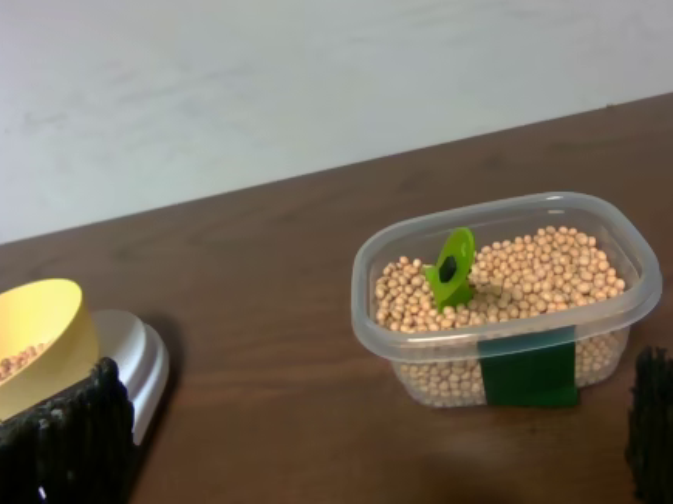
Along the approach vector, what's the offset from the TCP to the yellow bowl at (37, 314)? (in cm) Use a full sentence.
The along-axis distance from the fingertips to the yellow bowl at (37, 314) works out to 22.8 cm.
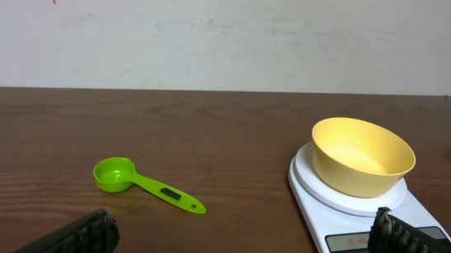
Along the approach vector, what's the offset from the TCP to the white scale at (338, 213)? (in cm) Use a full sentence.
The along-axis distance from the fingertips to the white scale at (338, 213) works out to 15.6 cm.
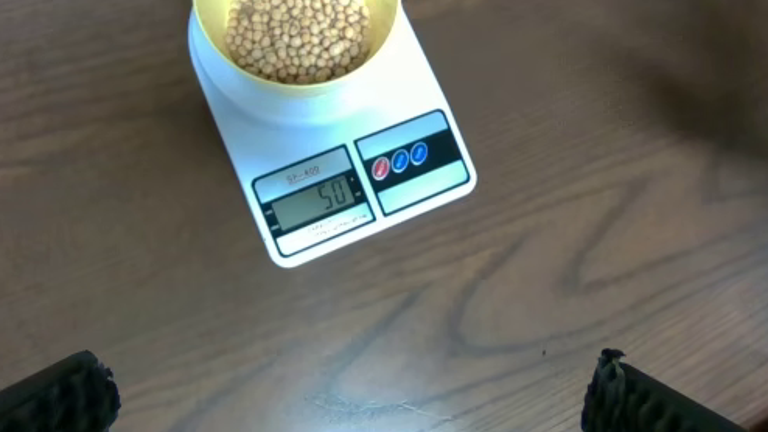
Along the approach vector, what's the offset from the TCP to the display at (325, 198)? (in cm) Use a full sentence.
The along-axis distance from the fingertips to the display at (325, 198) works out to 23.1 cm.
